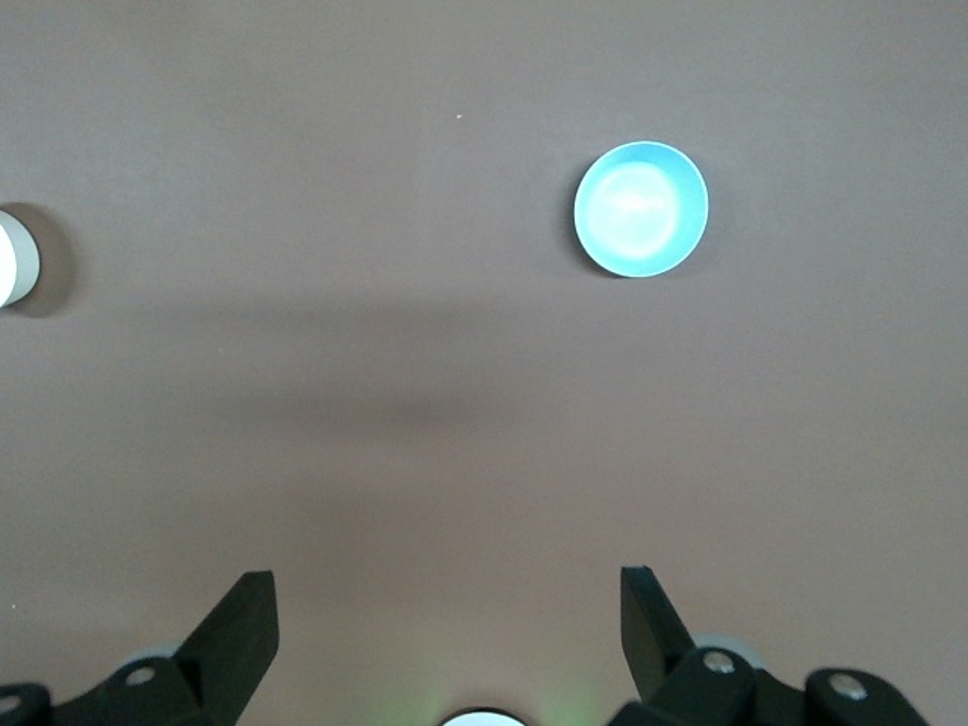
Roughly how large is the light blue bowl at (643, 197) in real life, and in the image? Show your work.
Physical size ≈ 12.3 cm
Opposite edges: (641, 142), (641, 276)
Apparent size = 276 - 142 = 134 px
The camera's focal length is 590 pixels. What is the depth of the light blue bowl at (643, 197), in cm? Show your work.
Distance from the camera = focal length * physical size / apparent size = 590 * 12.3 / 134 = 54.2 cm
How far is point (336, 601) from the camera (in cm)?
68.7
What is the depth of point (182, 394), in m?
0.640
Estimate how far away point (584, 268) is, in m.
0.584
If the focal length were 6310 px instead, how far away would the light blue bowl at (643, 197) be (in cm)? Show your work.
Distance from the camera = focal length * physical size / apparent size = 6310 * 12.3 / 134 = 579.2 cm
